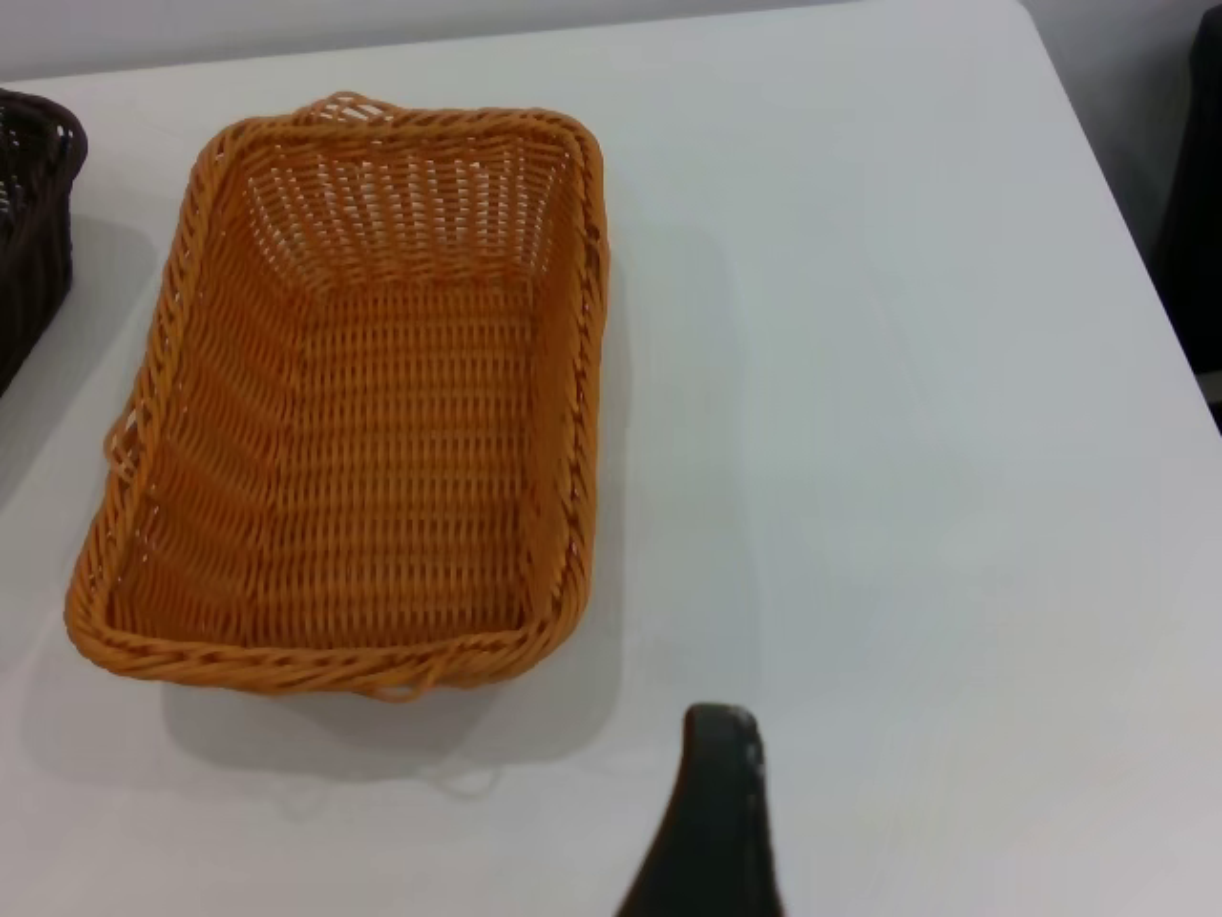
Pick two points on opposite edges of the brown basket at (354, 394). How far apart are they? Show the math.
Real span ≈ 19.7 cm
Edges: (137, 378), (597, 419)
Apparent span = √((597 − 137)² + (419 − 378)²) = 462 px
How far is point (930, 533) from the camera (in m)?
0.524
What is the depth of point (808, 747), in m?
0.473
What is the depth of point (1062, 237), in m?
0.615
